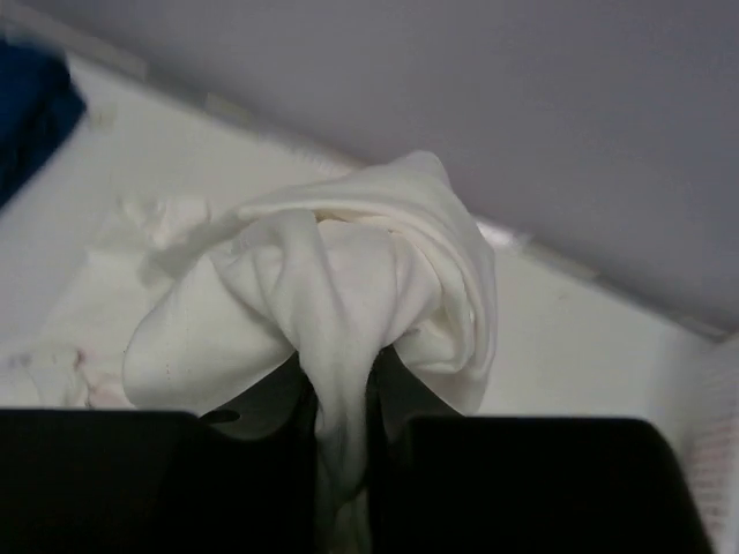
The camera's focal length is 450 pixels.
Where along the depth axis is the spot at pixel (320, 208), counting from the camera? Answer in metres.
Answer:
about 0.145 m
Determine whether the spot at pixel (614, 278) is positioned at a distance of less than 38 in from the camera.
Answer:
yes
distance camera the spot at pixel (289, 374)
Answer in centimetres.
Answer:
about 9.8 cm
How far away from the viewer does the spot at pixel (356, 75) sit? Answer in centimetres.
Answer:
about 38.0 cm
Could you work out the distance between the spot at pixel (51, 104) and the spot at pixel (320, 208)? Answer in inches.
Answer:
about 17.6 in
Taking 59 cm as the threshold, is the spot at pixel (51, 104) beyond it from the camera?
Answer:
no
